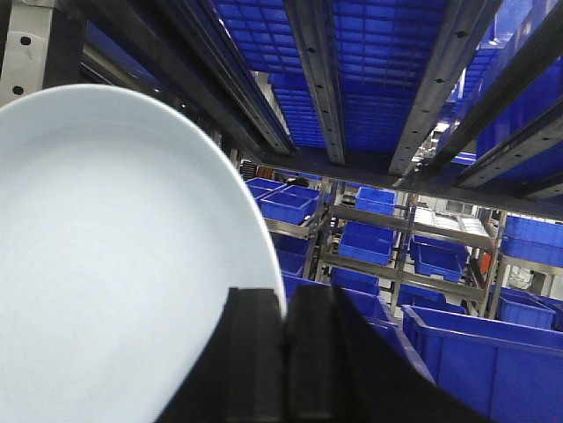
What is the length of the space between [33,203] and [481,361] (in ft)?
2.900

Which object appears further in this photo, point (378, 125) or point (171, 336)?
point (378, 125)

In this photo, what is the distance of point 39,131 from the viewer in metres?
0.174

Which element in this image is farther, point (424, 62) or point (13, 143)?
point (424, 62)

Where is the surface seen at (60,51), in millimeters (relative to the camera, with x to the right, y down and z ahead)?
(-201, -133, 401)

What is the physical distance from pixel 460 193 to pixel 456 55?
69.1 cm

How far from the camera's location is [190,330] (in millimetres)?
156

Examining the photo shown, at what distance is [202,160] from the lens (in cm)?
15.3

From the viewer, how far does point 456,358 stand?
85.2 centimetres

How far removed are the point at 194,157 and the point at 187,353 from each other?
0.070 meters

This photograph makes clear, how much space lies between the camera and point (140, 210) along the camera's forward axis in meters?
0.165

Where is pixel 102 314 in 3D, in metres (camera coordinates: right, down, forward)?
(-0.067, 0.044, 0.165)

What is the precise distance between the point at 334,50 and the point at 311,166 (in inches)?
22.99

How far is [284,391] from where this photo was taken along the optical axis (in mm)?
79

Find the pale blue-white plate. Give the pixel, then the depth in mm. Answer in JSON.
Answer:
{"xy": [115, 265], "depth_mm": 166}

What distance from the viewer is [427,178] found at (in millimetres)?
1115

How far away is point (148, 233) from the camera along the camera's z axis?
16.4 centimetres

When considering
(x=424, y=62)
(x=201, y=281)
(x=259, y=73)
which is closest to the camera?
(x=201, y=281)
